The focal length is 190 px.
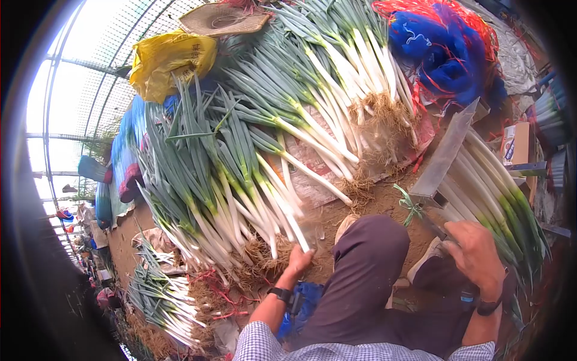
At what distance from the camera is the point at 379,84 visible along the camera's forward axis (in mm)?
514

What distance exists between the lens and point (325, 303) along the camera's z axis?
32.0 cm

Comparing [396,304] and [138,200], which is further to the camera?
[138,200]

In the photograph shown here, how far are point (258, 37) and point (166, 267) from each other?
156.2 centimetres

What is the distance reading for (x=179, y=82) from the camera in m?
0.593

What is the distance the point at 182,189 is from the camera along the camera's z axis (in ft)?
2.007

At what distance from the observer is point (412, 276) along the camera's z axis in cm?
56.2

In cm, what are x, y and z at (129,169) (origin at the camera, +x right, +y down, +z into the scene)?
(-127.4, -12.6, 97.1)

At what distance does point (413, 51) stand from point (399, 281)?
0.950m

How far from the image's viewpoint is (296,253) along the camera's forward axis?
0.559 metres

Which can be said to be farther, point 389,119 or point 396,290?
point 396,290

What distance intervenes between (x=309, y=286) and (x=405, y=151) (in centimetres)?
71.3

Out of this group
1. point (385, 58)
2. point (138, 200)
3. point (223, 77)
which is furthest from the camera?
point (138, 200)

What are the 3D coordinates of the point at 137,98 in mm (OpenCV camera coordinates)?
(-1272, -700, 923)

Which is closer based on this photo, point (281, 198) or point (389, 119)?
point (389, 119)

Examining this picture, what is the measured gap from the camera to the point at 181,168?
2.051 feet

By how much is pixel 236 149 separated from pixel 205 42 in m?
0.566

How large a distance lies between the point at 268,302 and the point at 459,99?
989 millimetres

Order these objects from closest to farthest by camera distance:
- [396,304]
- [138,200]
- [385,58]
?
[385,58] < [396,304] < [138,200]

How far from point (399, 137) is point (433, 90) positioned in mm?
290

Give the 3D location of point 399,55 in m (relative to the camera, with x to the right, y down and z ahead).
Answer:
(0.440, -0.562, 0.554)

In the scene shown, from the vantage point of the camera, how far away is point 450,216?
0.362 meters

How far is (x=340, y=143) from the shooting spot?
25.94 inches
